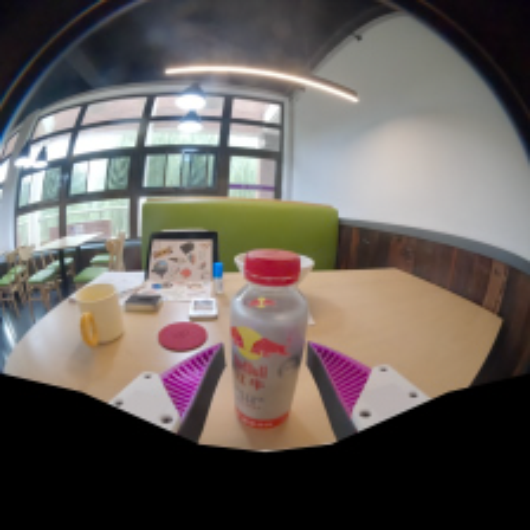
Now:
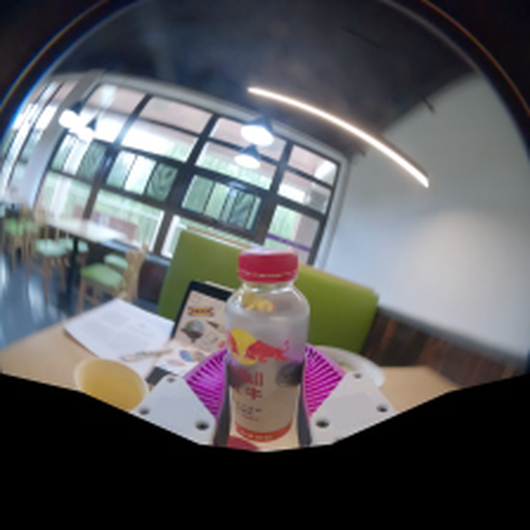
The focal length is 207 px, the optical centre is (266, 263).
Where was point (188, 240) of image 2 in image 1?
[149, 209]
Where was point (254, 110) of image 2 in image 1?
[183, 80]
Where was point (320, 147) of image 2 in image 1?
[260, 94]
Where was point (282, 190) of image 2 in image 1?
[233, 141]
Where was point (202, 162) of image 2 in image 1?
[151, 140]
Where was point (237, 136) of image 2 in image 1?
[176, 107]
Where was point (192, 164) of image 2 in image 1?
[142, 146]
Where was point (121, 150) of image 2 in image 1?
[74, 161]
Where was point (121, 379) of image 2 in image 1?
[102, 294]
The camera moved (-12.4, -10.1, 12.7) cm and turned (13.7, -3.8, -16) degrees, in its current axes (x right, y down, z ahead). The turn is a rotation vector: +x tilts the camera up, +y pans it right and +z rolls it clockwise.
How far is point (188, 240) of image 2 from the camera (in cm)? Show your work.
In image 1: (149, 209)
Lens distortion: too large to triangulate
Depth by eye ≈ 106.9 cm
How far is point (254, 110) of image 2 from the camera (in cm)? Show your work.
In image 1: (183, 80)
Lens distortion: too large to triangulate
Depth by eye ≈ 249.4 cm
